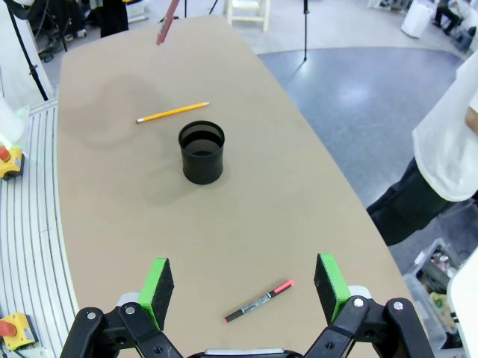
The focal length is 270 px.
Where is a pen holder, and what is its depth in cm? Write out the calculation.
Pixel: (202, 138)
Endpoints: (201, 121), (201, 184)
Size in pixels = 184 - 121 = 63 px
Real size ≈ 12.3 cm
Distance = focal length * real size / size in pixels = 270 * 12.3 / 63 = 52.7 cm
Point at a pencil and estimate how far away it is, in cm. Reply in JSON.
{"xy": [205, 104], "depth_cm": 63.7}
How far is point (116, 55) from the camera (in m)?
0.722
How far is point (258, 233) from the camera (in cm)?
50.0
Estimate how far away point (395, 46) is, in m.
2.879
